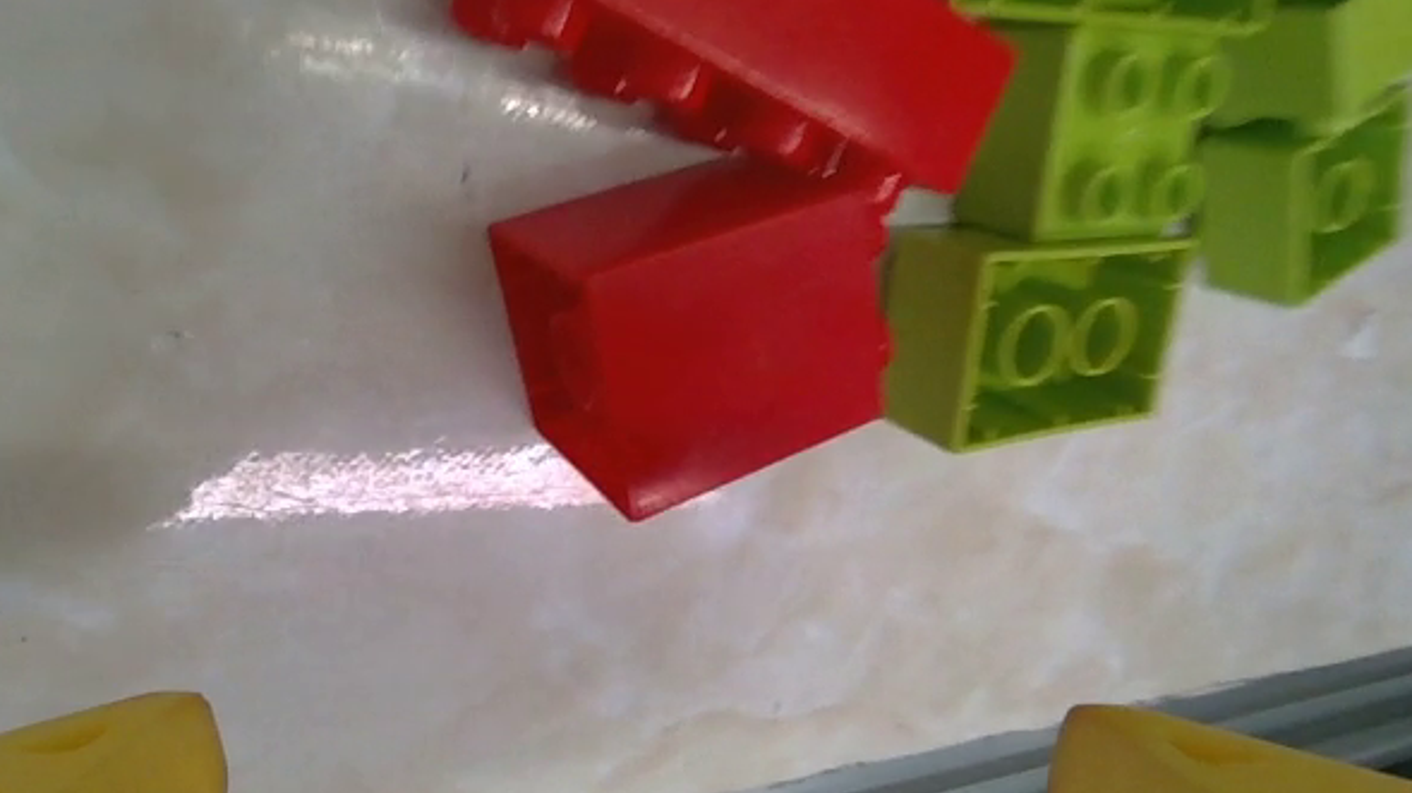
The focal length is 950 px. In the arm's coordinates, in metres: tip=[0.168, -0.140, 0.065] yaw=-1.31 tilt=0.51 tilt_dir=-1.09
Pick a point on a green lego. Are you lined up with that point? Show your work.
Green lego: at (1024, 341)
Spot straight below the gripper: (462, 526)
Gap right in the picture ≈ 0.089 m
Gap up in the picture ≈ 0.022 m
Picture right, in the arm's axes = (cos(yaw), sin(yaw)) = (cos(-1.31), sin(-1.31)) = (0.258, -0.966)
Picture up, in the arm's axes = (-sin(yaw), cos(yaw)) = (0.966, 0.258)
Move = gap right × picture right + gap up × picture up = 0.089 × (0.258, -0.966) + 0.022 × (0.966, 0.258) = (0.044, -0.080) m
Target = tip + move = (0.168, -0.140) + (0.044, -0.080) = (0.212, -0.220) m
Length of the move = √(0.044² + (-0.080)²) = 0.091 m
Lined up (within 0.02 m)? 0.091 ≥ 0.02, so no
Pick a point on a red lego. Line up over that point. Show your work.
Red lego: at (696, 317)
Spot straight below the gripper: (462, 526)
Gap right in the picture ≈ 0.019 m
Gap up in the picture ≈ 0.037 m
Picture right, in the arm's axes = (cos(yaw), sin(yaw)) = (cos(-1.31), sin(-1.31)) = (0.258, -0.966)
Picture up, in the arm's axes = (-sin(yaw), cos(yaw)) = (0.966, 0.258)
Move = gap right × picture right + gap up × picture up = 0.019 × (0.258, -0.966) + 0.037 × (0.966, 0.258) = (0.041, -0.009) m
Target = tip + move = (0.168, -0.140) + (0.041, -0.009) = (0.209, -0.149) m
Length of the move = √(0.041² + (-0.009)²) = 0.042 m
Lined up before moving (within 0.02 m)? 0.042 ≥ 0.02, so no
